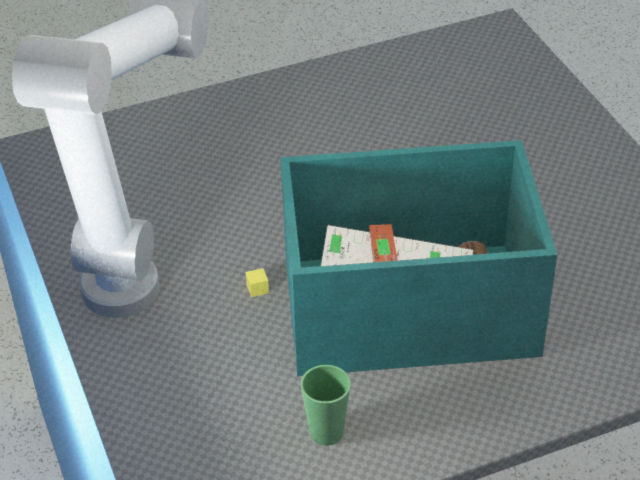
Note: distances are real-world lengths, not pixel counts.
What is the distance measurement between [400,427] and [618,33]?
92.08 inches

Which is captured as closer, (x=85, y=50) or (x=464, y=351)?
(x=85, y=50)

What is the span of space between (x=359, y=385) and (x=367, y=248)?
9.05 inches

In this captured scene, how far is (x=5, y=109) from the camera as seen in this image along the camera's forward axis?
376.0 centimetres

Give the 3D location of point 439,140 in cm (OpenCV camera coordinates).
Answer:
(21.9, -18.3, 243.6)

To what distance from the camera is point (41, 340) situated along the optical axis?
2054 mm

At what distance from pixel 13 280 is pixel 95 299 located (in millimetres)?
376

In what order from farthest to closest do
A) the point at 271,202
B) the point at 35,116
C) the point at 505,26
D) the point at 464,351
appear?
the point at 35,116 → the point at 505,26 → the point at 271,202 → the point at 464,351

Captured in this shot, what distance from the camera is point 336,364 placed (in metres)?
2.020

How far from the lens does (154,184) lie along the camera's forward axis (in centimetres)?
236.2

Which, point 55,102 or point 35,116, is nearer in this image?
point 55,102

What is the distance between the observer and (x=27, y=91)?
1764 millimetres

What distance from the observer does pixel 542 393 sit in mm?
1997

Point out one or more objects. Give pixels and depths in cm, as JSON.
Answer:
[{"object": "cup", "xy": [326, 402], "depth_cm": 185.2}]

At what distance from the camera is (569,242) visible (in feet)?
7.330

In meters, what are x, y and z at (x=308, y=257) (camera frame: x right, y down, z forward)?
(-0.019, 0.029, 2.204)

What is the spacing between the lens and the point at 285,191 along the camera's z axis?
200.9cm

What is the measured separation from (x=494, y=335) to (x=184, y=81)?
203.9cm
